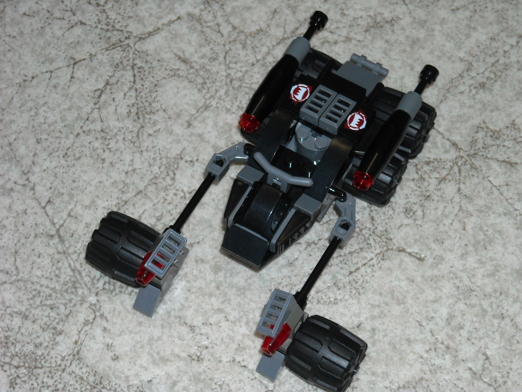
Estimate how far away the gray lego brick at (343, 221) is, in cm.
59.1
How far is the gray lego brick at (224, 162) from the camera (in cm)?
59.9
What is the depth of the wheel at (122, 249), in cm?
59.6
